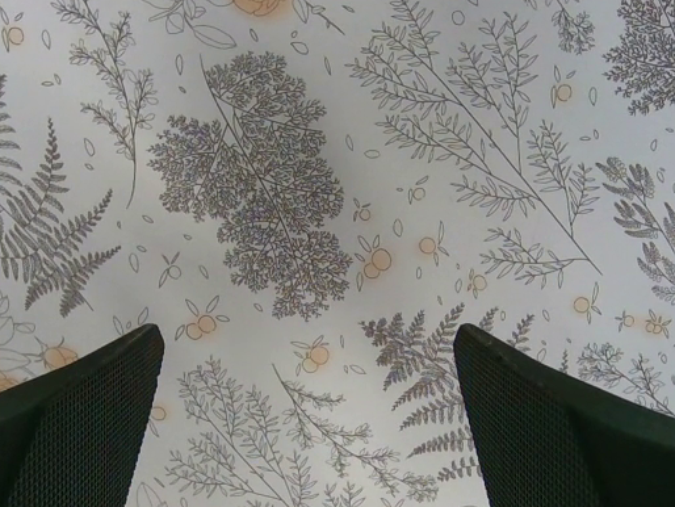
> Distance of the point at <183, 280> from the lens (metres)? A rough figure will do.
Roughly 0.26 meters
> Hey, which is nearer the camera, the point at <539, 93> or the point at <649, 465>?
The point at <649, 465>
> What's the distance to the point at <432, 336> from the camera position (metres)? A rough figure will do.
Roughly 0.27 meters
